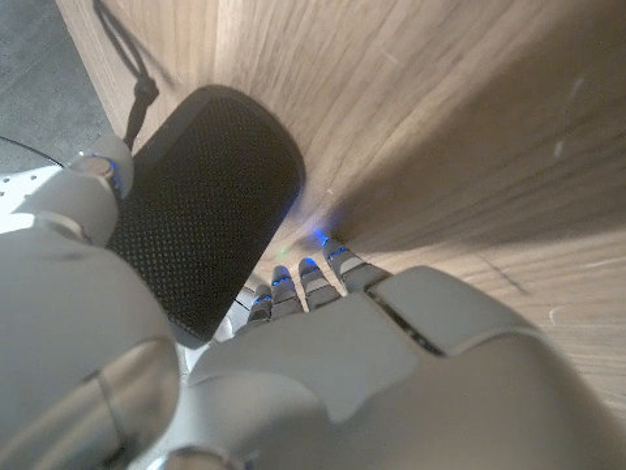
How far from the camera would you say pixel column 561, row 150 is? No need to be exact.
Answer:
96 mm from the camera.
Depth to pixel column 566, row 146, please. No need to be exact.
Answer:
95 mm from the camera.
Who's closer to the camera, pixel column 549, row 270 or pixel column 624, row 71?
Answer:
Pixel column 624, row 71, it seems.
